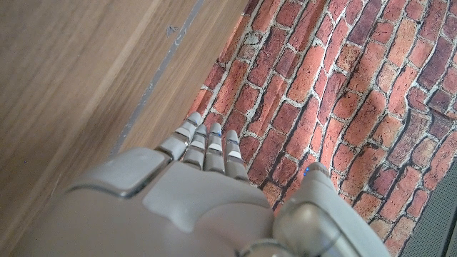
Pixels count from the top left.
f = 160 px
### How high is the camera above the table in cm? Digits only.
13.5

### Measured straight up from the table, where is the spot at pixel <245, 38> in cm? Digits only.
5.0

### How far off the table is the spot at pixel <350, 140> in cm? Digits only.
53.1

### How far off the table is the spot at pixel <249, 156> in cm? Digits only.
24.0

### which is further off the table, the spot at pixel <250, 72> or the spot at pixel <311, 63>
spot at pixel <311, 63>

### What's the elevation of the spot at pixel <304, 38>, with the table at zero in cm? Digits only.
22.0

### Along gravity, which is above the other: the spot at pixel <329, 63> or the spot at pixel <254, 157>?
spot at pixel <329, 63>

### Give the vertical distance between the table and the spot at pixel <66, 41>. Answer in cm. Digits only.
0.0

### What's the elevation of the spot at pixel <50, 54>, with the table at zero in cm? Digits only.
0.0

